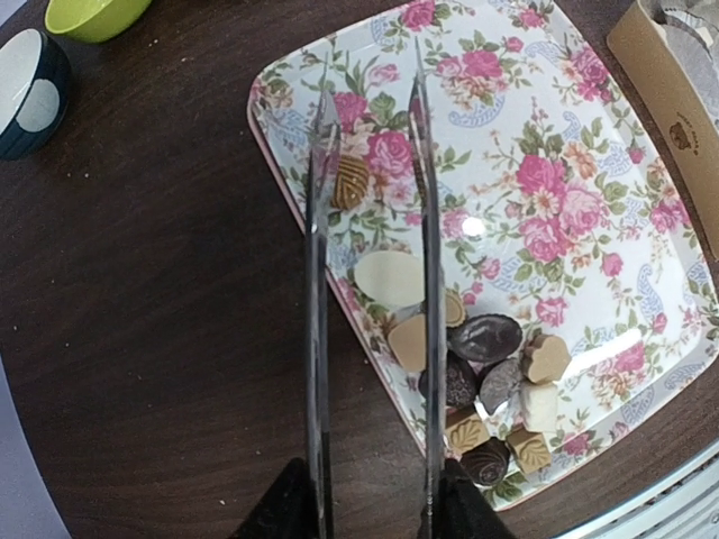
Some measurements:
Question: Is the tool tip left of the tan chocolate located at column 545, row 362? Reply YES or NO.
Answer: YES

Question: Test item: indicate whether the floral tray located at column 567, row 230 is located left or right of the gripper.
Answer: Right, judging by the image.

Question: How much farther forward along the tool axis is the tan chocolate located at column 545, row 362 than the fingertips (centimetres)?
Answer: Around 8.5 centimetres to go.

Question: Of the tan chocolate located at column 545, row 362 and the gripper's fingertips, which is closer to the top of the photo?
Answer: The tan chocolate located at column 545, row 362 is nearer the top of the photo than the gripper's fingertips.

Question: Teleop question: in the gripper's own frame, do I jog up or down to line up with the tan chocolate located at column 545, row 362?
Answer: Move the gripper down.

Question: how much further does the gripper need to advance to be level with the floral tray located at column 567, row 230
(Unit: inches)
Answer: 5.1 inches more.

